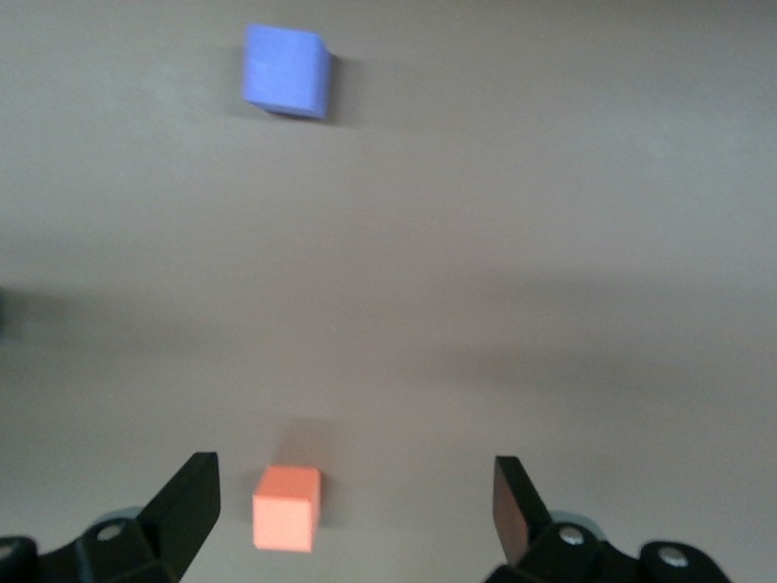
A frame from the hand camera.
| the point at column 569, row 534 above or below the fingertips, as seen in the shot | Below. |
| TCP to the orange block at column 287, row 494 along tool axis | 33.0 centimeters. |
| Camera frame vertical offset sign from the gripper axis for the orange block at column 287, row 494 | Down. |
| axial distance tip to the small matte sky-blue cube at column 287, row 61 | 25.2 centimeters. |
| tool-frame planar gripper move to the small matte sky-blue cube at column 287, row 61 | 7.3 centimeters to the left, then 22.5 centimeters up. |
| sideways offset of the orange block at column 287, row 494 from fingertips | 10.1 centimeters to the left. |
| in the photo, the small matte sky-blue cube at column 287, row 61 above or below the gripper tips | Above. |
